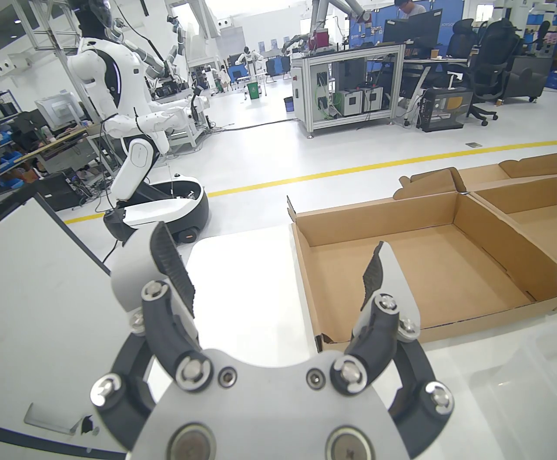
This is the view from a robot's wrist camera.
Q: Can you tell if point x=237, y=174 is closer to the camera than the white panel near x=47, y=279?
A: nope
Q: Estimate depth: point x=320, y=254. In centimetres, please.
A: 39.8 centimetres
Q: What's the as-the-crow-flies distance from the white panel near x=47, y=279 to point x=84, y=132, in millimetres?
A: 4312 millimetres
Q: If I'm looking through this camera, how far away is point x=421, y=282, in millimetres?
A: 314 millimetres
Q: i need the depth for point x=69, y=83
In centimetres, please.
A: 364.0 centimetres
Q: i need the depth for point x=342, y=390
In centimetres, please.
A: 5.7 centimetres
